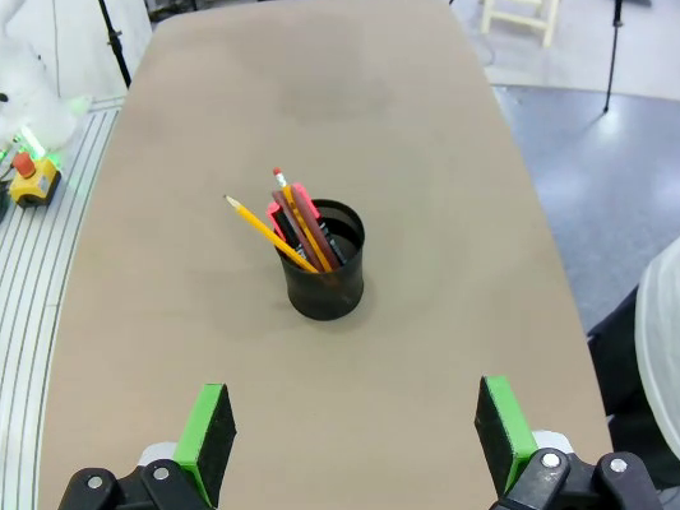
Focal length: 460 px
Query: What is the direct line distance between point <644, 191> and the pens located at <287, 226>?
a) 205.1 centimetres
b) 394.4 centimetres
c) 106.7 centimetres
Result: a
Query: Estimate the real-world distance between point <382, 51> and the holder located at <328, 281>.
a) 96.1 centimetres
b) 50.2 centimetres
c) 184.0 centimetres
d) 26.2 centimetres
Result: b
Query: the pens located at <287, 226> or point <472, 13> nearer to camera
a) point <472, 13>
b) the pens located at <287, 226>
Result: b
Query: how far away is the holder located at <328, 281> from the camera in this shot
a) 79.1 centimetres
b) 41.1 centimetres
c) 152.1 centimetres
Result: b
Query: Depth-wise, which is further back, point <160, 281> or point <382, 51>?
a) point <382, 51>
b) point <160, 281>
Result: a
